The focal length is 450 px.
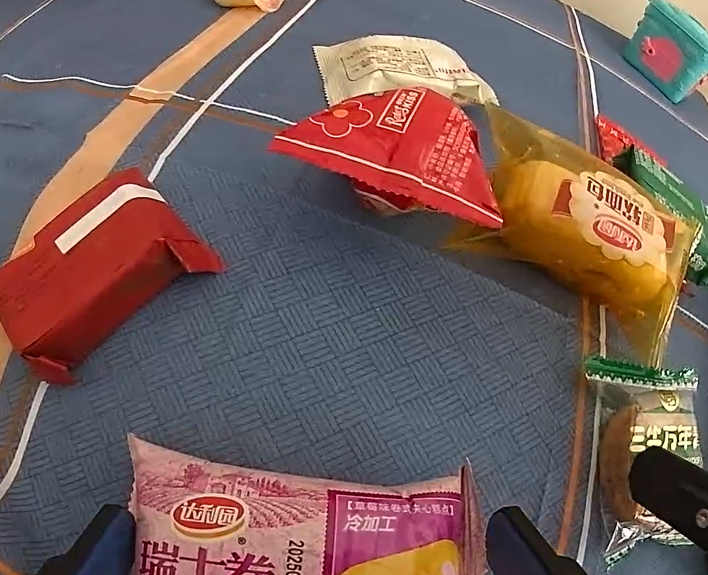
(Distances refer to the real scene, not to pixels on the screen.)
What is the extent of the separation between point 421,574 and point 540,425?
79 millimetres

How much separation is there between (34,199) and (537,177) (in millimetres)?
202

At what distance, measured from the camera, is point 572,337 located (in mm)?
165

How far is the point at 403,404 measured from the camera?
0.140 m

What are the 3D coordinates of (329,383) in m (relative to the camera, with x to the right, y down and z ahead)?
(-0.008, 0.030, 0.139)

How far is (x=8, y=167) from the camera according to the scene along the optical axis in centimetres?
16.4

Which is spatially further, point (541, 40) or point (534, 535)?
point (541, 40)

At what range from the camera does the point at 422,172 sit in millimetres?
135

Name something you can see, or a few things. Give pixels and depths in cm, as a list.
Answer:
- pink Swiss roll packet [296, 558]: 8.7 cm

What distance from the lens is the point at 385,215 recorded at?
175 mm

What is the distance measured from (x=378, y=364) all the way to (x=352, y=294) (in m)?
0.027

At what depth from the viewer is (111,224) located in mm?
128

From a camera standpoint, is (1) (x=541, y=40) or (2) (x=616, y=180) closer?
(2) (x=616, y=180)

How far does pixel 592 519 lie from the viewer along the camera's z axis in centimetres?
13.0

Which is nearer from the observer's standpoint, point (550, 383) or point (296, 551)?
point (296, 551)

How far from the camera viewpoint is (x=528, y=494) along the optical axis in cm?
13.2

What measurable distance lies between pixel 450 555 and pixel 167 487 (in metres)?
0.074

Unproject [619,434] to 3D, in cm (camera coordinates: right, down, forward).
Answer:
(9.7, 4.6, 13.3)
